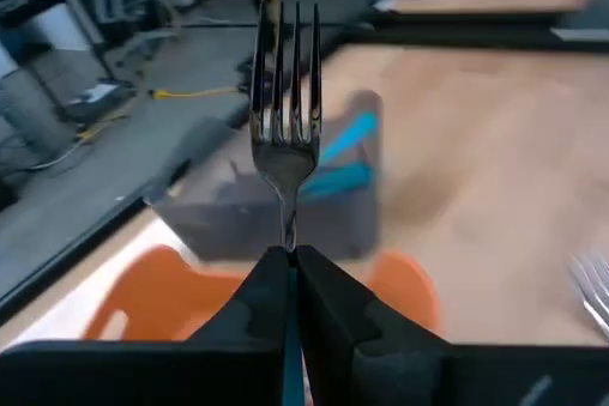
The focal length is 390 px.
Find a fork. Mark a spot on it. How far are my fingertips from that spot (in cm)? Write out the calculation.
Where the fingertips would meet: pixel (287, 261), depth ≈ 11.0 cm
Fork: pixel (284, 153), depth ≈ 11.7 cm
Ahead = object depth - fingertip depth = 11.7 - 11.0 = 0.7 cm
Right of the fingertips ≈ 0.0 cm
Down from the fingertips ≈ -3.1 cm
Straight-line distance = √(ahead² + right² + down²) = √(0.7² + 0.0² + (-3.1)²) = 3.2 cm
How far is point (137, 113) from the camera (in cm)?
289.8
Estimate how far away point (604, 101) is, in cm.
35.7
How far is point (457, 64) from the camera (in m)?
0.484
